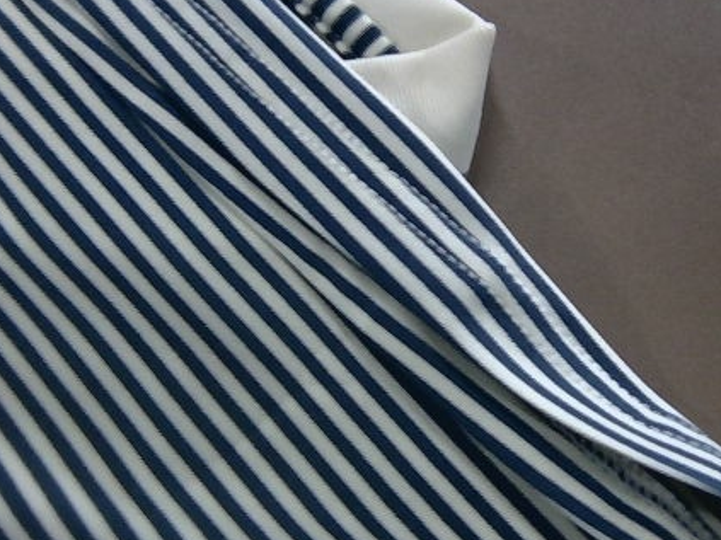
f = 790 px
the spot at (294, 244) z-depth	6.9 in
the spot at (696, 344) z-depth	6.7 in
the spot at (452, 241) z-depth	6.5 in
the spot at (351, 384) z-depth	6.6 in
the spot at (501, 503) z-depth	6.3 in
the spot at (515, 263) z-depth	6.5 in
